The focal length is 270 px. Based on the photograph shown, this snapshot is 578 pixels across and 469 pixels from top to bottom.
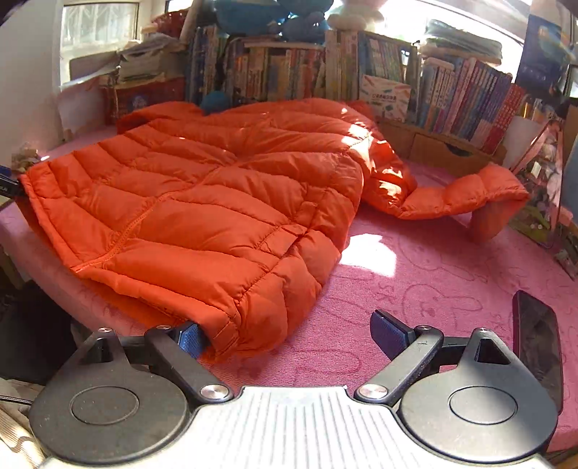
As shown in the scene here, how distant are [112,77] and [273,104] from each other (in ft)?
1.98

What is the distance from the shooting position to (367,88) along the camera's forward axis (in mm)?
517

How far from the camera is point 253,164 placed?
0.32 m

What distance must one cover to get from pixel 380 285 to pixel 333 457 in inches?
8.92

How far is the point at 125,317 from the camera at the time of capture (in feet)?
0.58

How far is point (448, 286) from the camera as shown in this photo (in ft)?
0.85

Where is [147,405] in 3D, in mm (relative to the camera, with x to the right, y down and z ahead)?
(-32, 35, 45)

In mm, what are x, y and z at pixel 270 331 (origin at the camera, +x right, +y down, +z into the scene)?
(-16, 52, 163)

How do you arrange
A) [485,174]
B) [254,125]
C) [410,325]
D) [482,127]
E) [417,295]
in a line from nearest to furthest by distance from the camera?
[410,325] → [417,295] → [485,174] → [254,125] → [482,127]

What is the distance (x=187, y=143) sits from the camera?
383 mm

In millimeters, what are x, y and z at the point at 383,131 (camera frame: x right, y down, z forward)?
(202, -269, 565)

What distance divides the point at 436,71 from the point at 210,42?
56.0 centimetres

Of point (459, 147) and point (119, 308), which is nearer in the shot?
point (119, 308)

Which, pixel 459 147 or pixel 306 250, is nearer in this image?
pixel 306 250

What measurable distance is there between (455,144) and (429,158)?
76 mm

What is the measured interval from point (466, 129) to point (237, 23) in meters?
0.63

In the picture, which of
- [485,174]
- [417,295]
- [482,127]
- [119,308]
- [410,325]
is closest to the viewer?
[119,308]

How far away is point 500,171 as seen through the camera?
300mm

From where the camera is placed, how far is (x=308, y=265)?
21.4 cm

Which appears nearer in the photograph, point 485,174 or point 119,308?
point 119,308

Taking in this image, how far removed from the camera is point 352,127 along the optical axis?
35.1 centimetres

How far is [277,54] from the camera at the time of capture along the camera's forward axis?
1.825 ft

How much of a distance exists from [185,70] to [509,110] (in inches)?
33.52
